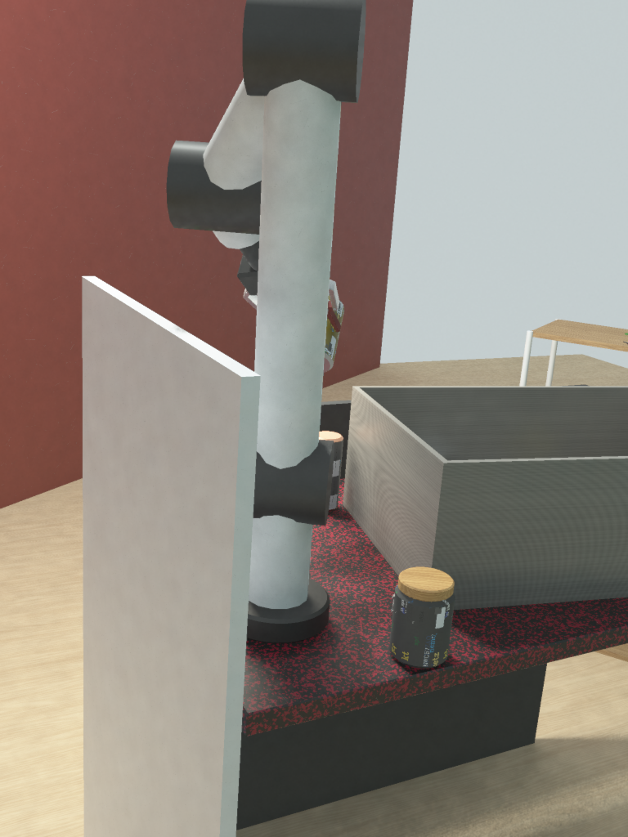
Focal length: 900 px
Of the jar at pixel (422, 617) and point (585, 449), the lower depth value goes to the jar at pixel (422, 617).
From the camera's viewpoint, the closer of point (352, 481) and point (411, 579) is point (411, 579).
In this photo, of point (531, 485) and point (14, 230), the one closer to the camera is point (531, 485).
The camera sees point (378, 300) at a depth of 6.22 m.
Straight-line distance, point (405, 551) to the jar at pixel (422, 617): 0.25 m.
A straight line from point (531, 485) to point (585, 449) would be 0.52 m long.
